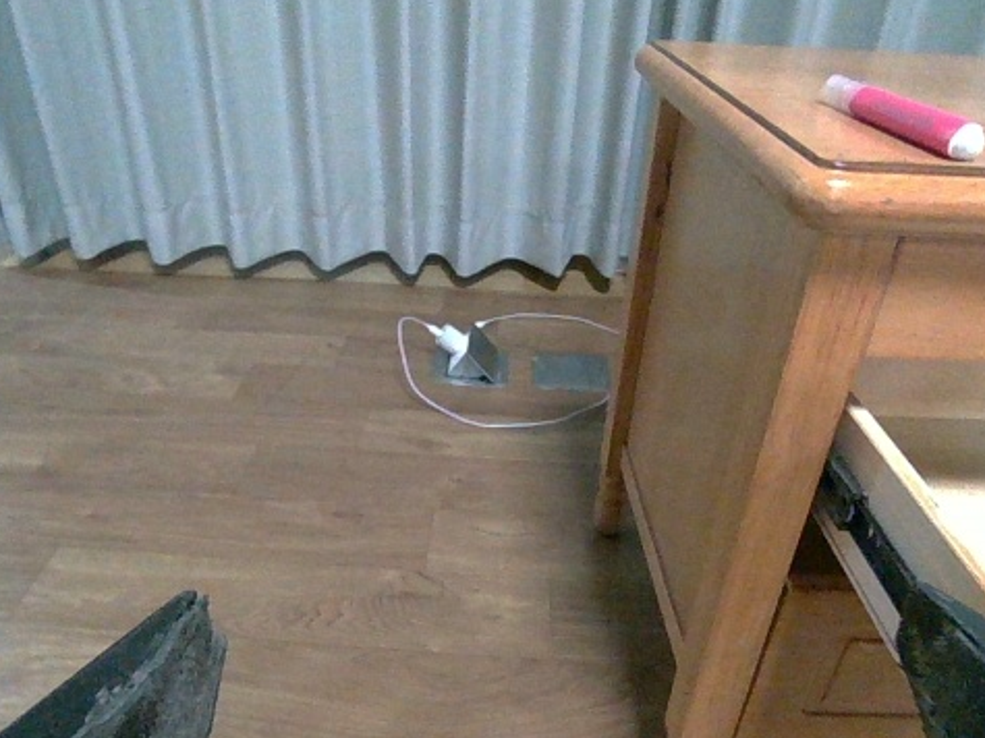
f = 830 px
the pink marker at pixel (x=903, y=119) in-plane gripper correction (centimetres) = right: 20.1; up: 1.1
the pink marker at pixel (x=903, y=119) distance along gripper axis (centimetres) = 34.7
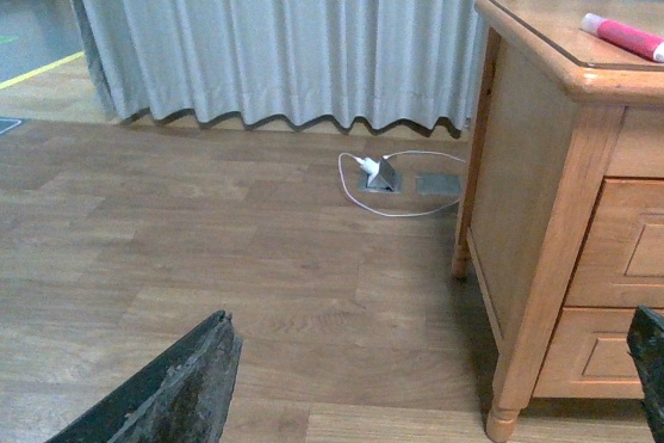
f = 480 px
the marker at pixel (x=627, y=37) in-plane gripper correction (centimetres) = right: 20.0; up: 1.2
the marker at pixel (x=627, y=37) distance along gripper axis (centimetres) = 35.2
